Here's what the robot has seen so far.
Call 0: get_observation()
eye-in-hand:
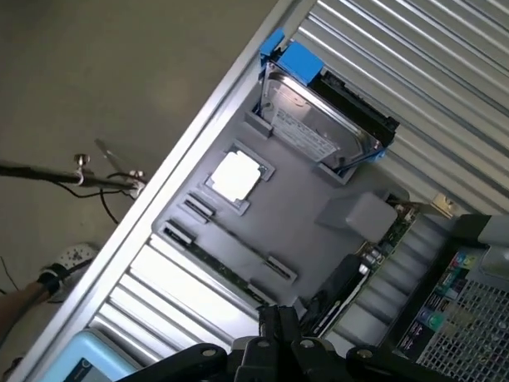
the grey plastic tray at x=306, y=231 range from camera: 36.4 cm
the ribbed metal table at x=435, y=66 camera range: 38.9 cm
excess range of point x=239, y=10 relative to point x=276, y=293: 90.2 cm
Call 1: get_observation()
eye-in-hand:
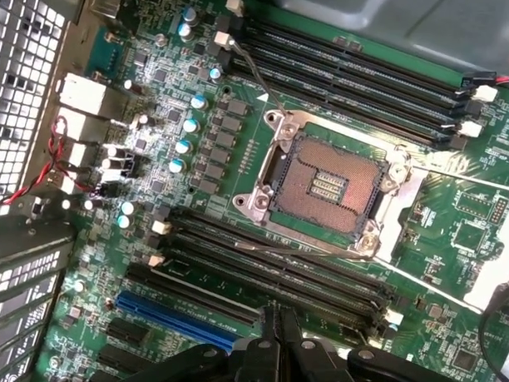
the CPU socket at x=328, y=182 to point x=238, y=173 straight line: 5.7 cm
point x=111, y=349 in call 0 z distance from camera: 32.9 cm
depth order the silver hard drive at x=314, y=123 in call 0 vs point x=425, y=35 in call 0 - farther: point x=425, y=35 in call 0
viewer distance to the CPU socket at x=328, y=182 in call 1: 20.4 cm
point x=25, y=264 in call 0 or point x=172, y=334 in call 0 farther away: point x=25, y=264 in call 0
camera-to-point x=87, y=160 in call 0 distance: 55.5 cm
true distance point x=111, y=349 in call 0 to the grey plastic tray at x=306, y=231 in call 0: 23.8 cm
